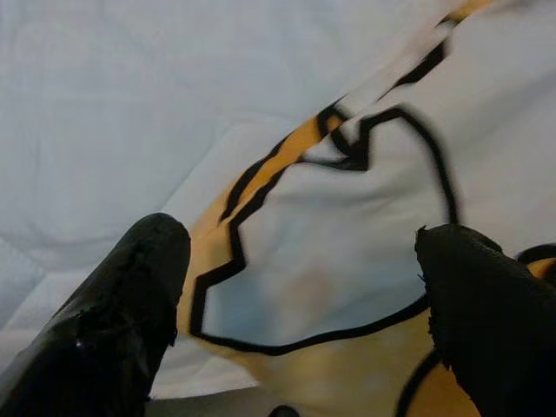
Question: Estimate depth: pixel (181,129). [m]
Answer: 0.164 m

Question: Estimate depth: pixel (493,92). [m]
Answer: 0.129 m

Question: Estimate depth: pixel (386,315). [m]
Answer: 0.148 m

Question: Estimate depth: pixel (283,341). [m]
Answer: 0.150 m

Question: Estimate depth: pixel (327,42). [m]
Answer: 0.173 m

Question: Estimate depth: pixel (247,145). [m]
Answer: 0.160 m

